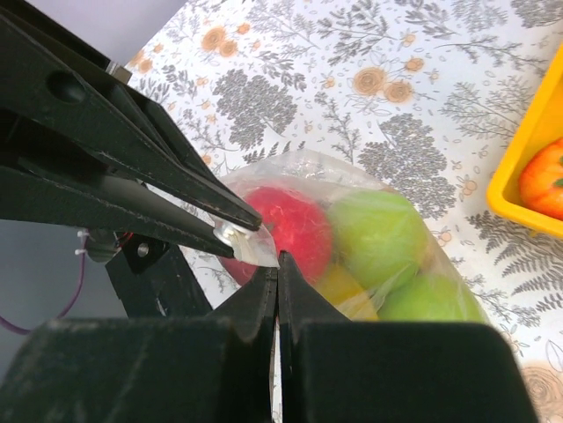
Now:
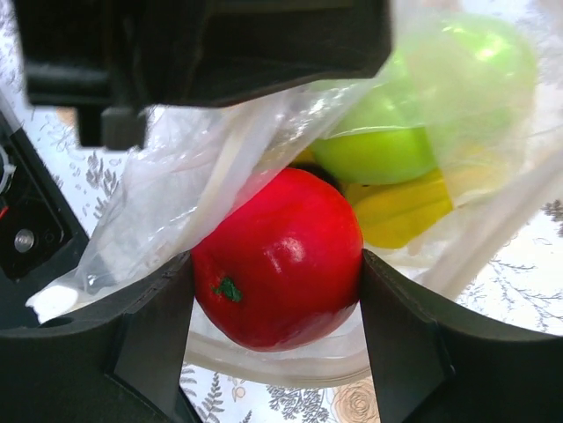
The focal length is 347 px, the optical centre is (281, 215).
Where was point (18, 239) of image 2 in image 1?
[139, 248]
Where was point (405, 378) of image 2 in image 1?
on the gripper
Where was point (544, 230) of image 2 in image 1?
[468, 235]
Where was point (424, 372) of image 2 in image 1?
on the gripper
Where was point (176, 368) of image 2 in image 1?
on the gripper
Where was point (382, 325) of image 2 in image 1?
on the gripper
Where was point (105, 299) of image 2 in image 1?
on the gripper
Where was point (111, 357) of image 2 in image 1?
on the gripper
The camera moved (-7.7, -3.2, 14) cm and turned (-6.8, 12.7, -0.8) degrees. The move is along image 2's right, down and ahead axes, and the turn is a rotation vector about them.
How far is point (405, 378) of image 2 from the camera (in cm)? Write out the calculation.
In image 1: it moves with the camera, so can't triangulate
Estimated depth ~ 9.2 cm
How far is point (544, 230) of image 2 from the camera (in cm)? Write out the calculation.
In image 1: (468, 235)
Lens distortion: small
Without the rotation = (468, 235) rotated by (6.8, -12.7, 0.8) degrees = (378, 196)
Shift in x = 378 - 544 = -166 px
Pixels from centre = 378 - 281 = 97 px
Depth = (focal length * move right - pixels from centre * move ahead) / shift = (347 * (-7.7) - 97 * 14) / (-166) = (-2671.9 - 1358) / (-166) = -4029.9 / (-166) = 24.3 cm
